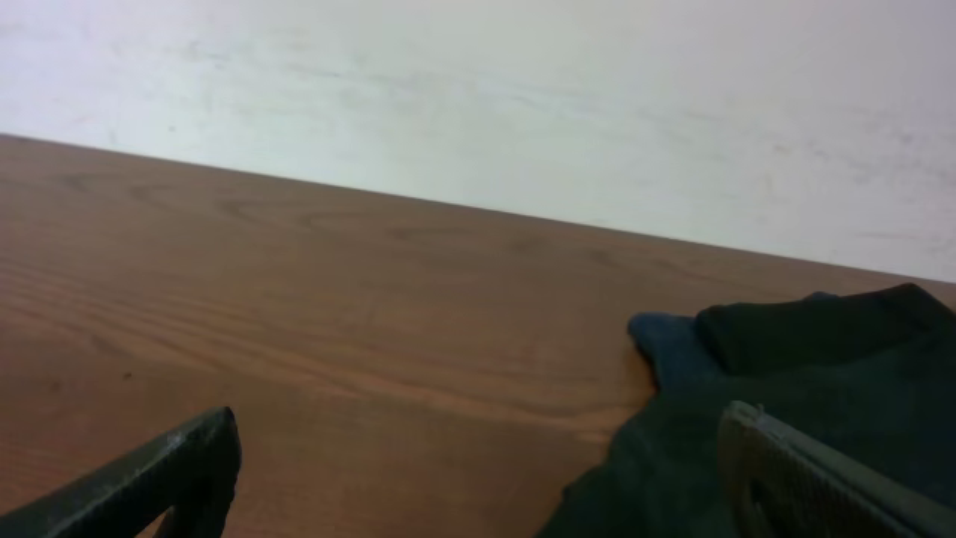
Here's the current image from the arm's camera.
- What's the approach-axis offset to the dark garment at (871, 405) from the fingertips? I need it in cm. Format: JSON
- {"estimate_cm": 16.3}
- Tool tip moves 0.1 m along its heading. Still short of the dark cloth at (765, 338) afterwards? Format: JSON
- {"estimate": true}
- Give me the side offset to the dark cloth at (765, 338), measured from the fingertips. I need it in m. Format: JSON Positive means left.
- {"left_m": -0.212}
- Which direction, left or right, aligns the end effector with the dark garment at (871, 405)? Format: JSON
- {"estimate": "right"}
